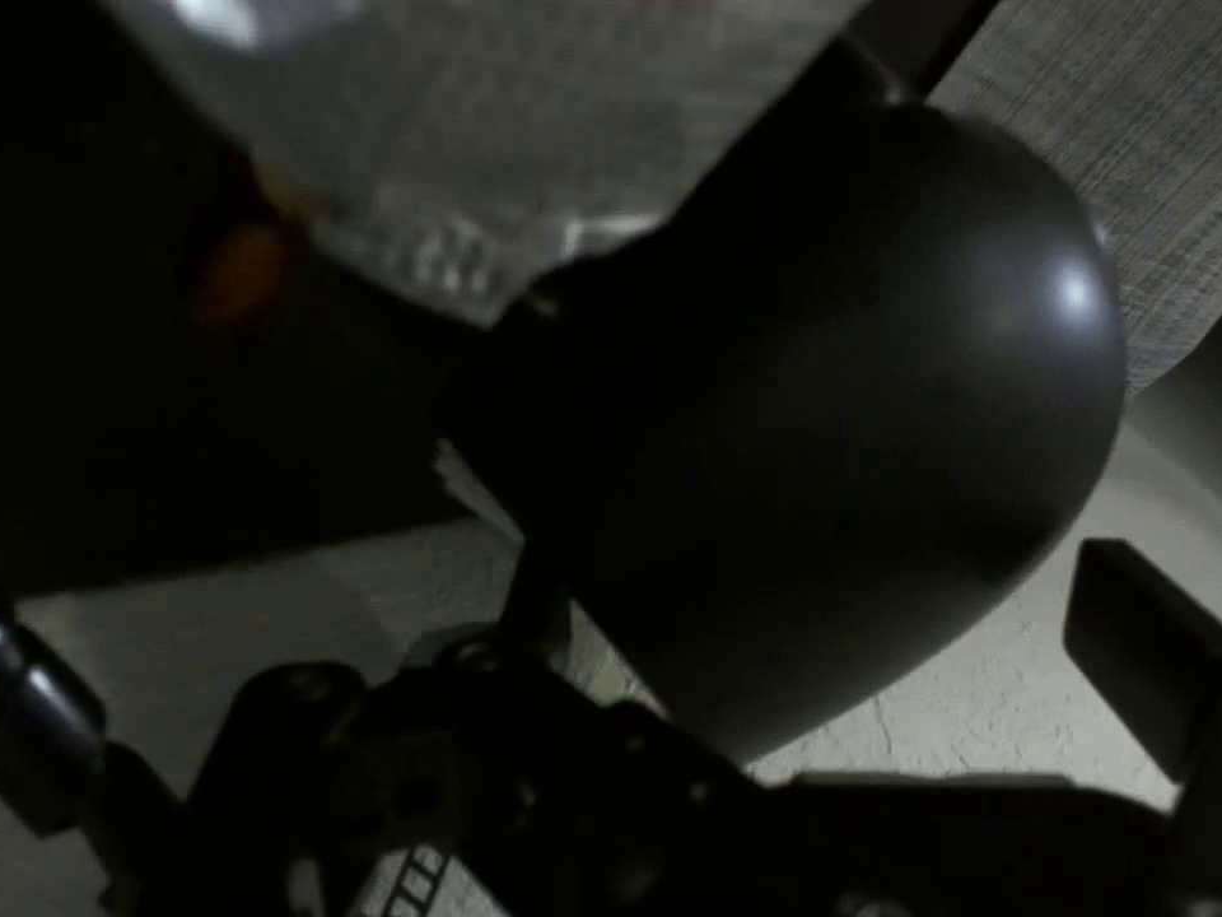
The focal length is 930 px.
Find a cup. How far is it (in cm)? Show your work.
Position in the image: (840, 383)
Endpoints: (560, 588), (1092, 224)
Span in the image = sqrt((1092 - 560)^2 + (588 - 224)^2) = 645 px
True span ≈ 9.4 cm
Distance from the camera = focal length * true span / span in the image = 930 * 9.4 / 645 = 13.6 cm
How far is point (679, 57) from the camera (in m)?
0.070
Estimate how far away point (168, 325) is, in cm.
15.3
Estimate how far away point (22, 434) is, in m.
0.155
